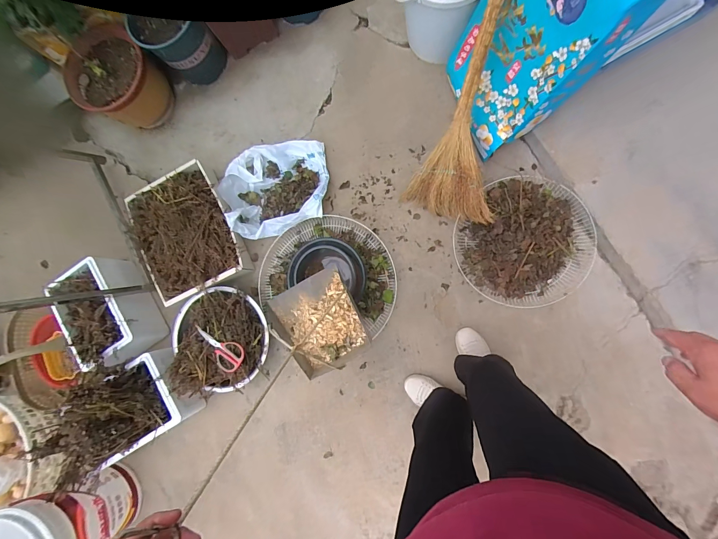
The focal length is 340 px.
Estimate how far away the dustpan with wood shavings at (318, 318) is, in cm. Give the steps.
Opposite edges: (295, 286), (341, 369)
Physical size ≈ 27.6 cm
Size in pixels = √((341 - 295)² + (369 - 286)²) = 95 px
Distance from the camera = focal length × physical size / size in pixels = 340 × 27.6 / 95 = 98.8 cm
